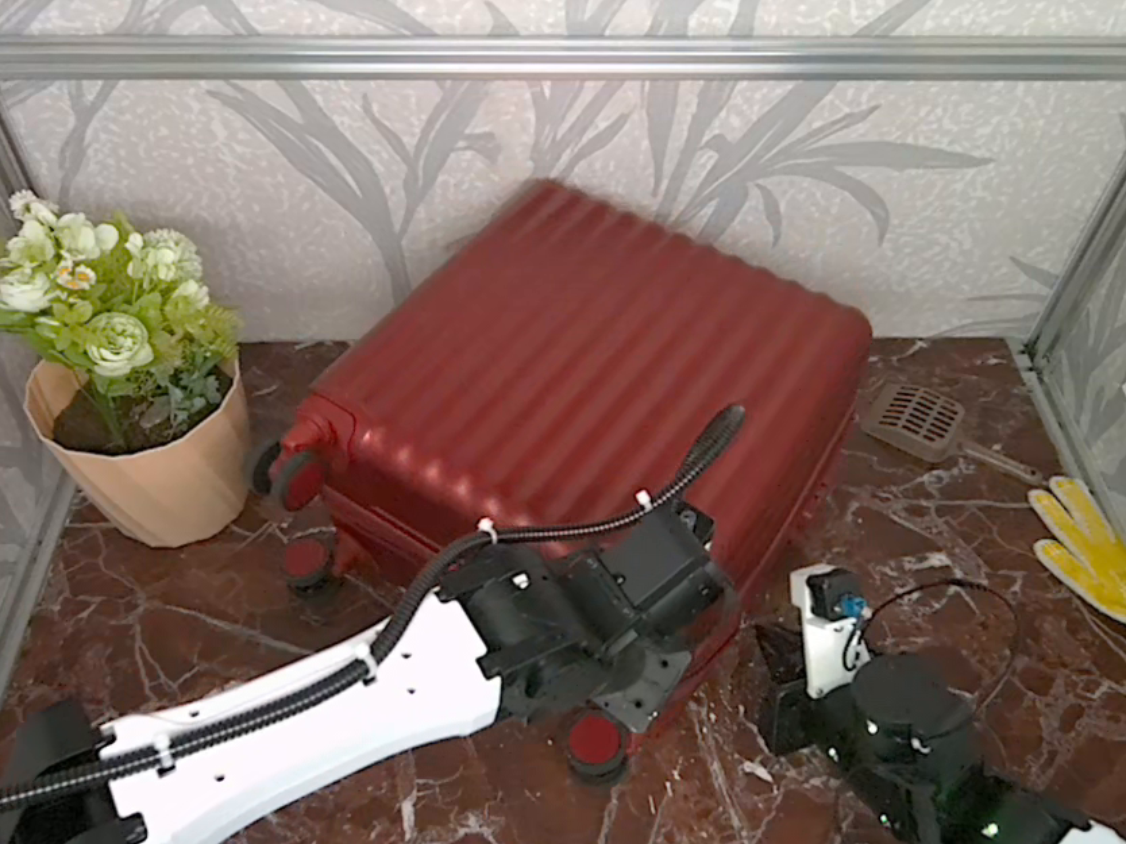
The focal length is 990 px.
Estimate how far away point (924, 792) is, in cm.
61.5
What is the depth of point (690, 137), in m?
1.058
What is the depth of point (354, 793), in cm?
88.2
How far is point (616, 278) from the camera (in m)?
0.966
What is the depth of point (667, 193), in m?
1.116
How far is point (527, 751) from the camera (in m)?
0.912
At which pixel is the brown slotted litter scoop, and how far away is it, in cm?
(920, 422), 112.8 cm
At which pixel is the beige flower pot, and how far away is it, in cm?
(161, 459), 91.2 cm
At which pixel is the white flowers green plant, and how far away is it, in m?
(153, 345), 0.871 m
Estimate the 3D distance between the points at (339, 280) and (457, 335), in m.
0.350
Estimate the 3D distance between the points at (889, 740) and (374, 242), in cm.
79.0
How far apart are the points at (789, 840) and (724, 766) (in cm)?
8.1
